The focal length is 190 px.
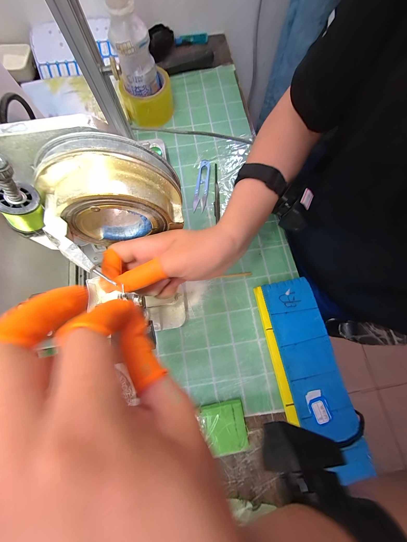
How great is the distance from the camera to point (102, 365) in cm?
7.6

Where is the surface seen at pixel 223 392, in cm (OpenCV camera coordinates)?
(2.8, 17.5, 27.4)

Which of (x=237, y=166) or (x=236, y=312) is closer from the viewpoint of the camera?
(x=236, y=312)

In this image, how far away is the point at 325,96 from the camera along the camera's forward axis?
0.236 m

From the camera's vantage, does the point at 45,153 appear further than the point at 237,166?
No

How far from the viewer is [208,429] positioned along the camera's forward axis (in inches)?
9.85

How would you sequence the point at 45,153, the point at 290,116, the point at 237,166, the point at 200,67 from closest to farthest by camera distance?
the point at 45,153 → the point at 290,116 → the point at 237,166 → the point at 200,67

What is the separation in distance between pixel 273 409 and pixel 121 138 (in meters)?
0.356

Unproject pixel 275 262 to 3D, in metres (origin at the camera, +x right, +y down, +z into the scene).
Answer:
(0.121, -0.015, 0.321)

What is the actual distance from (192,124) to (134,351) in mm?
453

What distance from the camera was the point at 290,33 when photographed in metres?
0.436

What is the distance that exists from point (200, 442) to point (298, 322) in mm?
236

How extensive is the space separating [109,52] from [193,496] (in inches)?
26.83

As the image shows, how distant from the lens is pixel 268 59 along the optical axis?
548 mm

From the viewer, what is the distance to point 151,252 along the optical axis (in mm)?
189

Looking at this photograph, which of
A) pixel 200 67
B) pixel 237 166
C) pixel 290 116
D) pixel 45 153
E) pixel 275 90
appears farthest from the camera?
pixel 275 90

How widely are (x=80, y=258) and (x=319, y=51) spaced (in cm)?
33.8

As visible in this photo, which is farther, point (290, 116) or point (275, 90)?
point (275, 90)

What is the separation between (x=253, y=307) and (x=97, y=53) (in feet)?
1.590

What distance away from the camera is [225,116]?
0.398 meters

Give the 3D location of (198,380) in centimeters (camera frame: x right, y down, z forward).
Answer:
(-0.7, 16.0, 27.7)

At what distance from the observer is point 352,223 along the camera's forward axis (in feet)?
0.816

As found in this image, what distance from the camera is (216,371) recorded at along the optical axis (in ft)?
0.915
